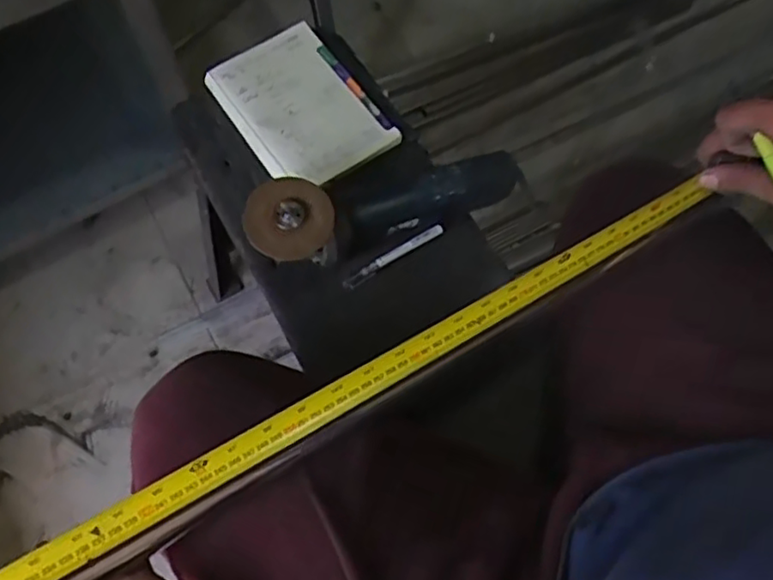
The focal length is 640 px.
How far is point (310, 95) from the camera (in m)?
0.753
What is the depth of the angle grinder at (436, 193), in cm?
68.3
